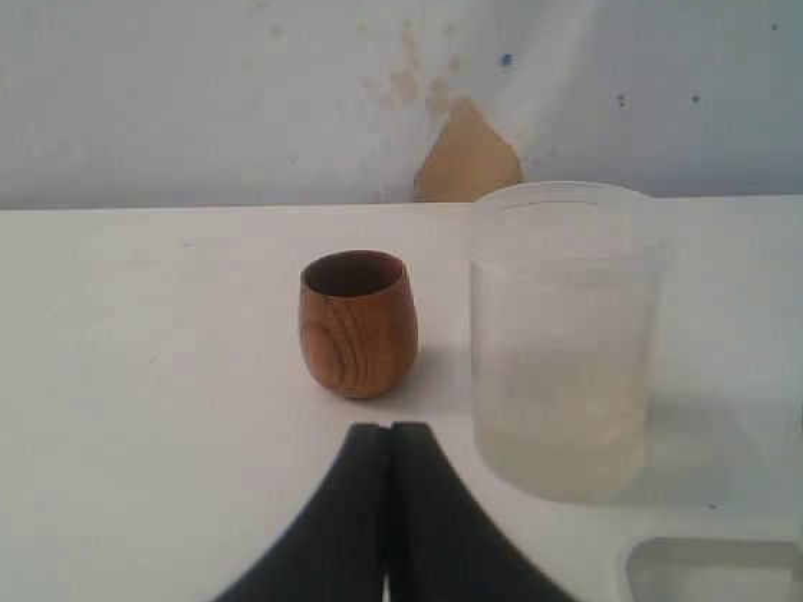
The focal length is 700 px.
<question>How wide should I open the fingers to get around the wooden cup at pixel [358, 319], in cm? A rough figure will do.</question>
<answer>It measures about 7 centimeters.</answer>
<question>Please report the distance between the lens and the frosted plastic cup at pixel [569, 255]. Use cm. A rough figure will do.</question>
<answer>31 centimeters.</answer>
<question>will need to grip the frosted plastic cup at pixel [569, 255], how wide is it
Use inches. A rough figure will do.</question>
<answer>3 inches wide.</answer>
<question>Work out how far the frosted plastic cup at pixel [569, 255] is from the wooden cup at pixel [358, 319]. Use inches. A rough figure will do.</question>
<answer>Looks like 5 inches.</answer>
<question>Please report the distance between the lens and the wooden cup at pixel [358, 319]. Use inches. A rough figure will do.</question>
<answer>It's roughly 16 inches from the lens.</answer>
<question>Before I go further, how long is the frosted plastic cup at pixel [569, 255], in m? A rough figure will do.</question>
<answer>0.16 meters, roughly.</answer>
